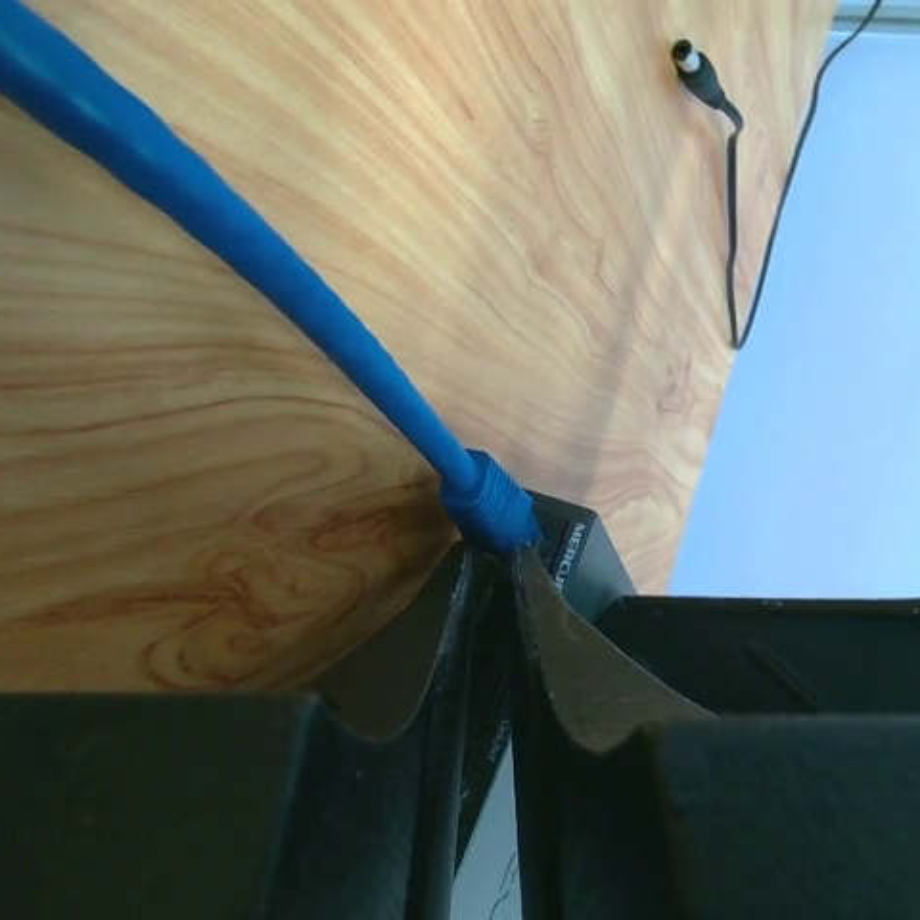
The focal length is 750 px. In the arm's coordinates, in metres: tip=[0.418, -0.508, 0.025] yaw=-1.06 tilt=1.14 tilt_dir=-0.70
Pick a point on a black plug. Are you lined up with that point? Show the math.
Black plug: pixel (694, 68)
Where the gripper would land if lowered vertically: (486, 568)
Offset right in the image ≈ 0.125 m
Offset up in the image ≈ 0.085 m
Image right, in the arm's axes = (cos(yaw), sin(yaw)) = (cos(-1.06), sin(-1.06)) = (0.489, -0.872)
Image up, in the arm's axes = (-sin(yaw), cos(yaw)) = (0.872, 0.489)
Move = offset right × image right + offset up × image up = 0.125 × (0.489, -0.872) + 0.085 × (0.872, 0.489) = (0.135, -0.067) m
Goal = tip + move = (0.418, -0.508) + (0.135, -0.067) = (0.553, -0.575) m
Distance to move = √(0.135² + (-0.067)²) = 0.151 m
Lined up (within 0.02 m)? 0.151 ≥ 0.02, so no
